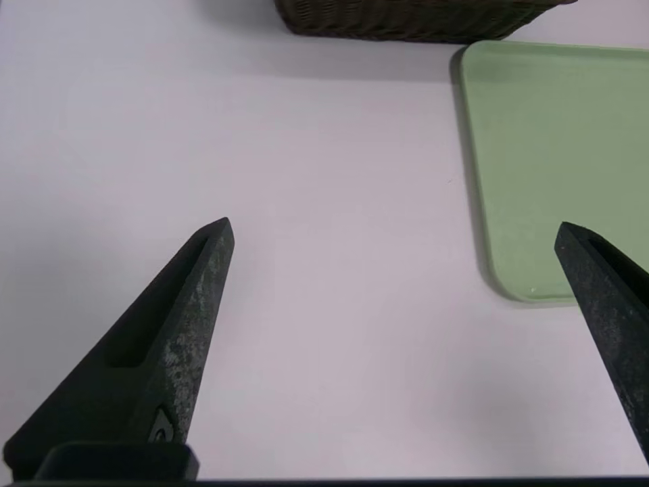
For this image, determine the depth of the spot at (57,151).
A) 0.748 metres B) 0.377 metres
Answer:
B)
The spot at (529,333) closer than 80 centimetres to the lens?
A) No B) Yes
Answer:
B)
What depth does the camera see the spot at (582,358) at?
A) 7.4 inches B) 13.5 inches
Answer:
B)
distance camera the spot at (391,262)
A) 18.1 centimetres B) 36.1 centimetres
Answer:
B)
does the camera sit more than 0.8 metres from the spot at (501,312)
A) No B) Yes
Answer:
A)
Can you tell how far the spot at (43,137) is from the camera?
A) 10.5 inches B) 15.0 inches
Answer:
B)
